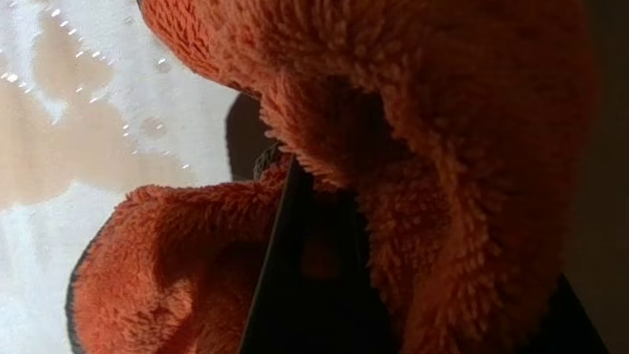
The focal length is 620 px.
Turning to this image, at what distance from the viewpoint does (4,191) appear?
8.64 inches

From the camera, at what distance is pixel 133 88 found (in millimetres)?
201

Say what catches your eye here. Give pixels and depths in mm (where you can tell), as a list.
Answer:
- brownish wet stain (10, 139): 210 mm
- cloth (386, 4)

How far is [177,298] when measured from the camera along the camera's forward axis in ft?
0.40

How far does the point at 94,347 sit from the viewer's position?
0.13 m

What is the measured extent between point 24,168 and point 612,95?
197 mm

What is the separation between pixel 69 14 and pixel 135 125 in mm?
40

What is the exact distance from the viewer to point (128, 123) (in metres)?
0.21

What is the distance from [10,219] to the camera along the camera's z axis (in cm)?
22.5

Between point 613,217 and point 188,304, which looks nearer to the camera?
point 188,304

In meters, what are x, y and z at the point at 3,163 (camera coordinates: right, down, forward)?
(-0.104, -0.005, 0.214)

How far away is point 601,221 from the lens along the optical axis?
0.22 metres

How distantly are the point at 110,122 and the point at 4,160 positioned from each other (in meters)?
0.04

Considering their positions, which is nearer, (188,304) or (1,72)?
(188,304)

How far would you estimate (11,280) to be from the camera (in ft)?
0.78

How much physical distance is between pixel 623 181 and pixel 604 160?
1.2cm

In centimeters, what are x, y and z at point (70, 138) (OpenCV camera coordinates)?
(-8.1, -1.3, 20.9)
